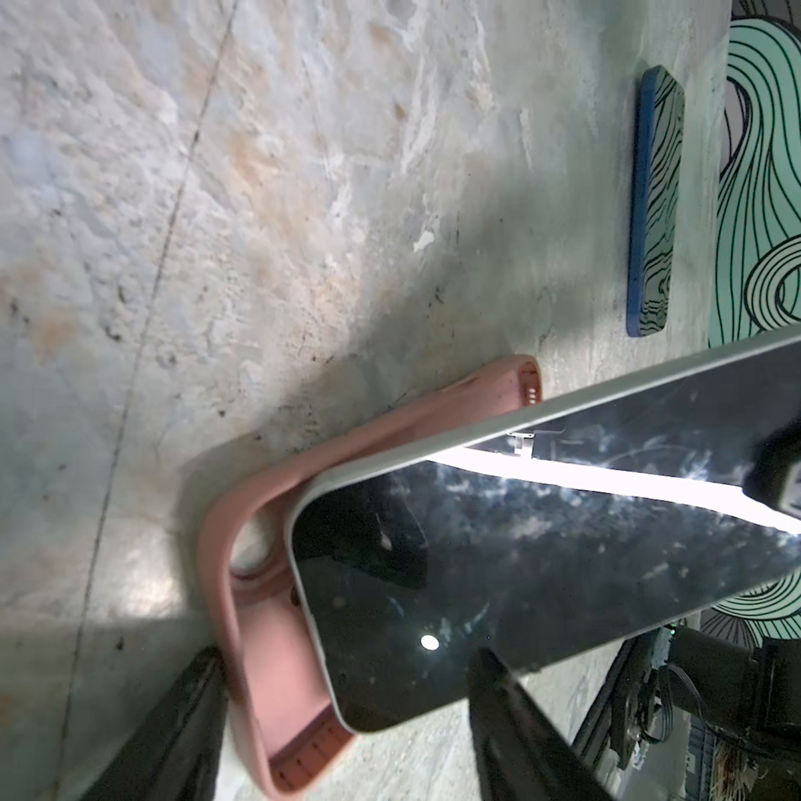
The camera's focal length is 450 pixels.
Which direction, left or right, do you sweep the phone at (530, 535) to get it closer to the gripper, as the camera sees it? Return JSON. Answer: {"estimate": "left"}
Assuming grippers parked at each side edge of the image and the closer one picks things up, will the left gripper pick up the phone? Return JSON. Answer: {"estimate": "no"}
